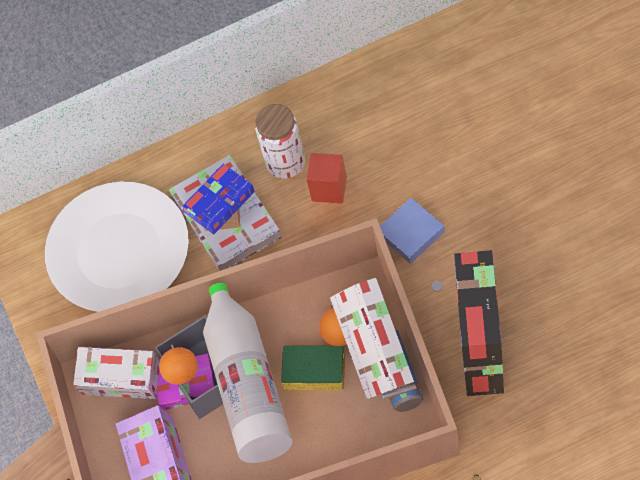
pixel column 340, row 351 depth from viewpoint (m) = 3.0
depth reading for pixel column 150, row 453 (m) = 2.9
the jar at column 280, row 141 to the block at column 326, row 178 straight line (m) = 0.1
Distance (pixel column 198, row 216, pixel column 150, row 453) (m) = 0.4
